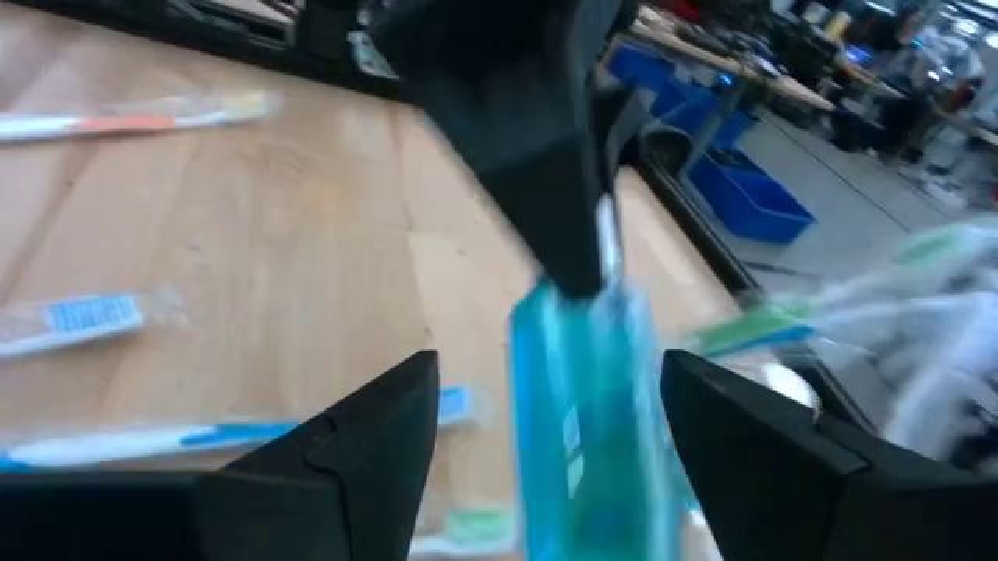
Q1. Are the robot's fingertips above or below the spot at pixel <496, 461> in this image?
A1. above

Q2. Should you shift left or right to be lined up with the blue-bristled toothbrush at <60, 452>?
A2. left

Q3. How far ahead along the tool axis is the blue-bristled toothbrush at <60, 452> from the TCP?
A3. 4.7 centimeters

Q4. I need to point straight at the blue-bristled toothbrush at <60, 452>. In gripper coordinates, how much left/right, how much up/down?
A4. 16.6 centimeters to the left, then 6.2 centimeters down

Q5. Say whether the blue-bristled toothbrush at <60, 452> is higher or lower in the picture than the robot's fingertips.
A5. lower

